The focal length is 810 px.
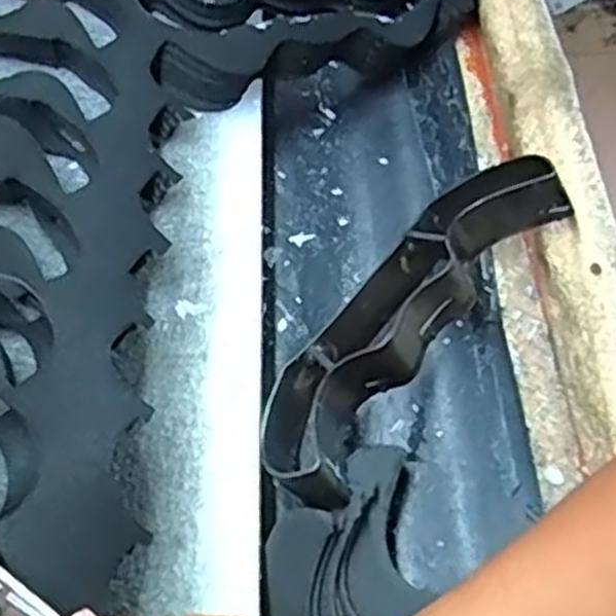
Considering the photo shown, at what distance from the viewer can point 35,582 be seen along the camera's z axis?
344 mm

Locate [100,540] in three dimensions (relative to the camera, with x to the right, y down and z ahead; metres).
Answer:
(-0.090, 0.100, 0.356)

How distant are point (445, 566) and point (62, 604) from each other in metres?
0.185

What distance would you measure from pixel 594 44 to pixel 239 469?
189.0cm

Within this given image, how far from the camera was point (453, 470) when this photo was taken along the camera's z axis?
43.8 centimetres

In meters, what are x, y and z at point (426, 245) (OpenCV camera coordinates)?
(0.069, -0.037, 0.475)

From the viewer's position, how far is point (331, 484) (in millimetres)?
395

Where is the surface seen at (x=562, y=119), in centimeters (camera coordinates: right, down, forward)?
(15.8, -11.7, 50.4)

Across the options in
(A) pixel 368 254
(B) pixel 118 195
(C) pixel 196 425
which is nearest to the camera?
(C) pixel 196 425

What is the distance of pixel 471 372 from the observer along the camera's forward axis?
46.2 cm

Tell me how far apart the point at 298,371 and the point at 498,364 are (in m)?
0.111

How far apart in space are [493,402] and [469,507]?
5.9cm

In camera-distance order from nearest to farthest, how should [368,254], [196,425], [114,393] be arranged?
[114,393]
[196,425]
[368,254]

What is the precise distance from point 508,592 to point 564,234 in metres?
0.240

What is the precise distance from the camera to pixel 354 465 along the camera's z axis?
429 mm

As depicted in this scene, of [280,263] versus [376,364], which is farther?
[280,263]

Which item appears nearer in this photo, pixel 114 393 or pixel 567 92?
pixel 114 393

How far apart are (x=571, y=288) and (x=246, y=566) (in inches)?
9.13

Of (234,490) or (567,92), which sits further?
(567,92)

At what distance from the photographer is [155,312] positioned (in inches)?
17.97

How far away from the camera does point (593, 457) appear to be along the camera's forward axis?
1.416 feet

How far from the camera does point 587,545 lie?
0.299 meters

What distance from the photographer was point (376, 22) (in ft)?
1.780
